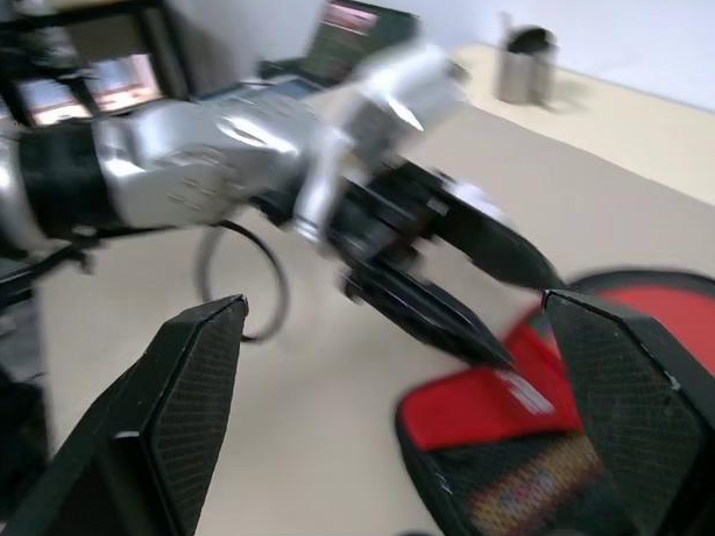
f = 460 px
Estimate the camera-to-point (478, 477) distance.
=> Approximately 25.2 cm.
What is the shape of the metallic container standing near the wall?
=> The metallic container is cylindrical.
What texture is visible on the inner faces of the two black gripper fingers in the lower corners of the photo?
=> A fine grid-like texture
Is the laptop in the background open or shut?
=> The laptop is open.
